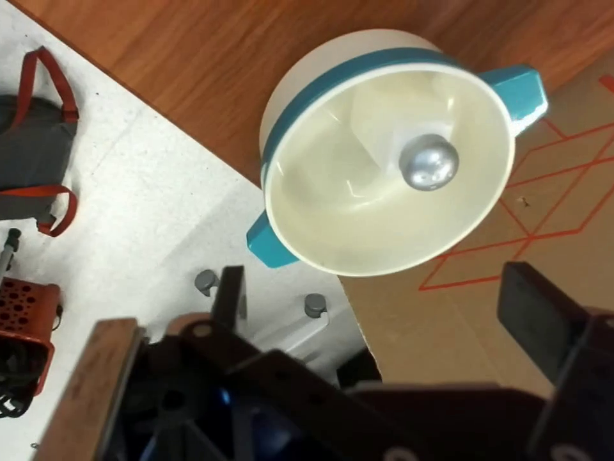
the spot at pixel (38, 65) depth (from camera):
893 mm
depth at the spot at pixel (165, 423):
111 mm
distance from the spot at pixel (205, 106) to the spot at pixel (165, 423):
184 mm
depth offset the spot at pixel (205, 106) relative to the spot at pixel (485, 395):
158 mm
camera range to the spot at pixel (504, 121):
216 mm
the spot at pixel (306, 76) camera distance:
220 mm
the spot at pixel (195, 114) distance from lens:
256 mm
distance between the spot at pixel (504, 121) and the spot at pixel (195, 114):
156 mm
